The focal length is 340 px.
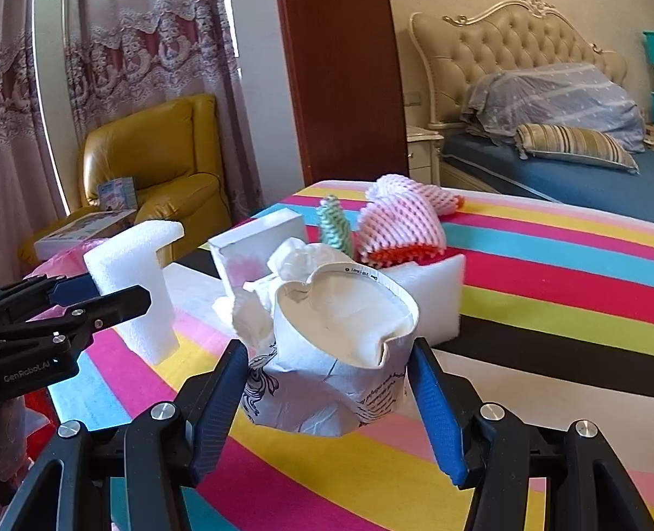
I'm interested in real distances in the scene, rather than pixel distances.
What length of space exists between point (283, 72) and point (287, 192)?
617 millimetres

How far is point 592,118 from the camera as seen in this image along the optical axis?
50.11 inches

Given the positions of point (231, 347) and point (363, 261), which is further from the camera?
point (363, 261)

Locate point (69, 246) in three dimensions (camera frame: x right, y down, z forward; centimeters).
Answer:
(-90.1, -6.7, 92.0)

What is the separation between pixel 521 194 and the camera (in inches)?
46.62

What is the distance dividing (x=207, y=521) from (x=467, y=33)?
7.552 ft

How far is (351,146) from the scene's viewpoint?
788 mm

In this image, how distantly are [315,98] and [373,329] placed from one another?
2.427 ft

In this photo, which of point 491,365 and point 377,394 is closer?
point 377,394

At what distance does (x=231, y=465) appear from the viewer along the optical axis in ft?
0.563

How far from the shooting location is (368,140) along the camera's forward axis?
30.92 inches

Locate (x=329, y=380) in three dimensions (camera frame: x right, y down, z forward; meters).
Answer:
(0.001, 0.038, 0.106)

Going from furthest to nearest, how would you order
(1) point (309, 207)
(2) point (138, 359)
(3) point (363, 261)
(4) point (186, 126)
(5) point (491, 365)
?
1. (4) point (186, 126)
2. (1) point (309, 207)
3. (3) point (363, 261)
4. (2) point (138, 359)
5. (5) point (491, 365)

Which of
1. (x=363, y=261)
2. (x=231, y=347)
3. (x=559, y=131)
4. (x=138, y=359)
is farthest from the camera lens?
(x=559, y=131)

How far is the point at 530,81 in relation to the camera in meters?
1.318

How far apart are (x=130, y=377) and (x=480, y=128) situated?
6.052 feet

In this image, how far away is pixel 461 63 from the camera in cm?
163.6

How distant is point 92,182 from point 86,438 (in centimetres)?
187.8

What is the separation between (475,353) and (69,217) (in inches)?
68.28

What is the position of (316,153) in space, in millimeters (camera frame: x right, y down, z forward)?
(-25, -274, 789)

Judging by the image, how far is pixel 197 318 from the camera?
312mm

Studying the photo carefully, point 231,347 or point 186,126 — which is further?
point 186,126

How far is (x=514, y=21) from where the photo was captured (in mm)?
1491
